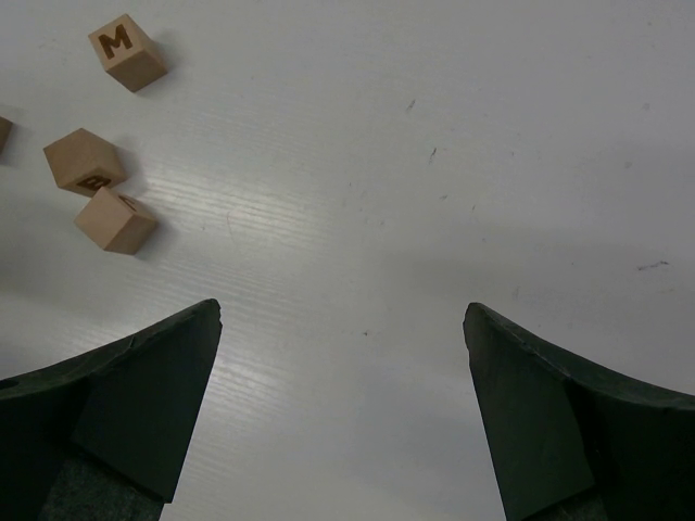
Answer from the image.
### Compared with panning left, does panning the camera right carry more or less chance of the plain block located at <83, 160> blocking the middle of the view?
less

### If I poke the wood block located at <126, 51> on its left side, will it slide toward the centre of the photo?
yes

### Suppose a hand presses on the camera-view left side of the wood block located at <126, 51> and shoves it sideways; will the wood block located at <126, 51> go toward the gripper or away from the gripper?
toward the gripper

